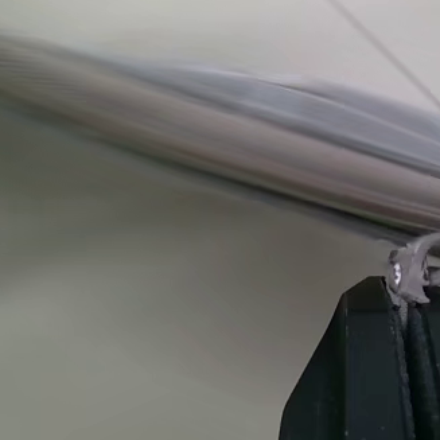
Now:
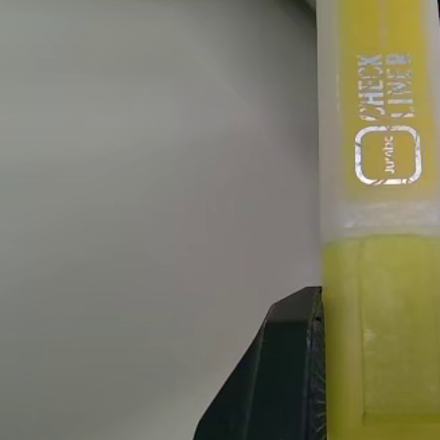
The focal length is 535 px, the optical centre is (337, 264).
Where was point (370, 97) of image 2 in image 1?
out of view
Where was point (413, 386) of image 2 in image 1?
out of view
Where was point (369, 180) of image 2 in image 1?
out of view
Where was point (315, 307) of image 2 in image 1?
on the gripper
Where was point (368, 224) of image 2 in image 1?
out of view
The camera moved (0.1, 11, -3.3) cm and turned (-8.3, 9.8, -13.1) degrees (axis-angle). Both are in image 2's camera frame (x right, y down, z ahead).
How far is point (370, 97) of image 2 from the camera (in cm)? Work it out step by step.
Same point in image 1: out of view, so can't triangulate
Depth ~ 10.1 cm
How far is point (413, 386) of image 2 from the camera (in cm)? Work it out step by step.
Same point in image 1: out of view, so can't triangulate
Depth ~ 8.6 cm
